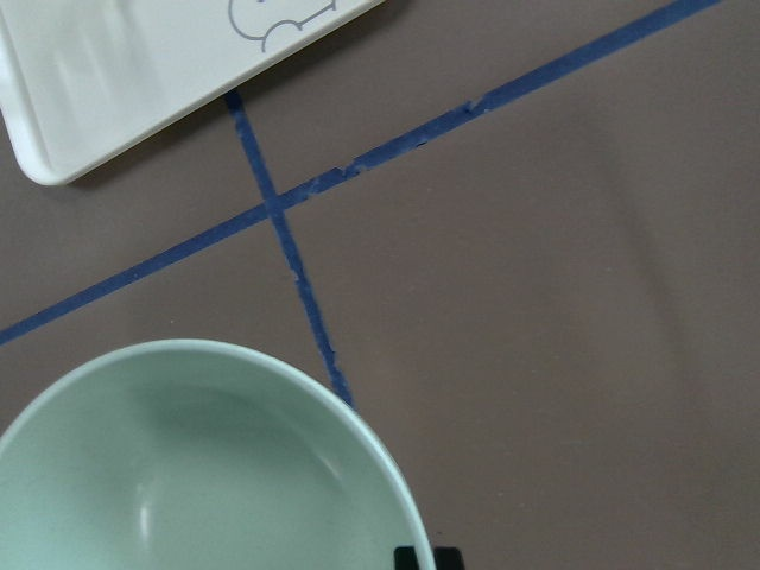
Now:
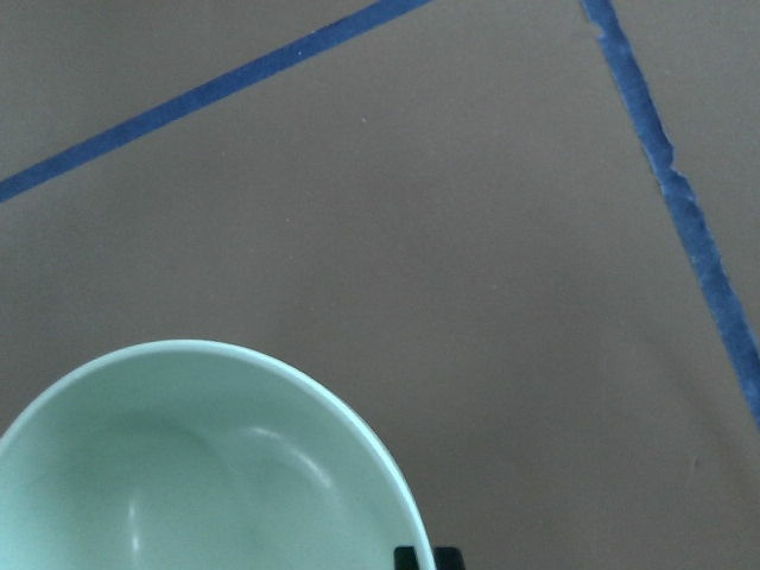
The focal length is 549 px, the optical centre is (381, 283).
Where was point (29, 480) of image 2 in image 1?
out of view
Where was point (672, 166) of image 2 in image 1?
[332, 365]
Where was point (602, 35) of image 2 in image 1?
[297, 278]
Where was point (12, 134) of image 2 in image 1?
out of view
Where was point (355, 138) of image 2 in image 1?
[167, 333]
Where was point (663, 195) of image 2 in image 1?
[327, 382]
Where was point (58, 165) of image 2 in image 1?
[9, 335]
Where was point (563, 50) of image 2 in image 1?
[274, 289]
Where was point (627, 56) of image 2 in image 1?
[308, 295]
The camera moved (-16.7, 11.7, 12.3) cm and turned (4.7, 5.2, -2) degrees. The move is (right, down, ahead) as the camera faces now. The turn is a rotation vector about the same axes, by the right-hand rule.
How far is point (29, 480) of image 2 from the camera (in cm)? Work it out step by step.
Match in image 1: out of view, so can't triangulate
Estimated depth ≈ 17.3 cm
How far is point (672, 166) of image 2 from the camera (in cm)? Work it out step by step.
Match in image 1: (332, 365)
Lens distortion: small
Corrected for the turn = (332, 365) rotated by (-4.7, -5.2, 2) degrees = (276, 410)
Parallax in x = 276 - 672 = -396 px
Pixels from centre = 276 - 381 = -105 px
Depth = (focal length · move right - pixels from centre · move ahead) / parallax = (549 · (-16.7) - (-105) · 12.3) / (-396) = (-9168.3 - (-1291.5)) / (-396) = -7876.8 / (-396) = 19.9 cm
